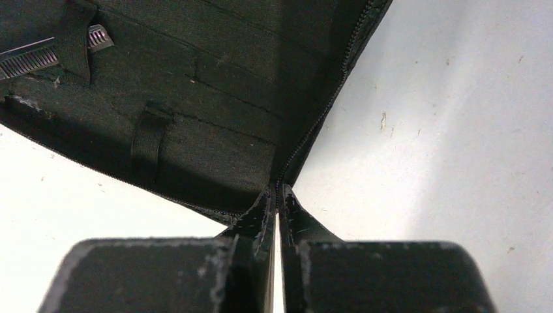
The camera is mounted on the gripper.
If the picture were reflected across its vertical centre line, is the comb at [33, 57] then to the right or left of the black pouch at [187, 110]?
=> right
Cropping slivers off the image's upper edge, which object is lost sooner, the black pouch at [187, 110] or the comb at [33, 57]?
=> the comb
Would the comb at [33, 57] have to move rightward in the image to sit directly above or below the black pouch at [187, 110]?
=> yes
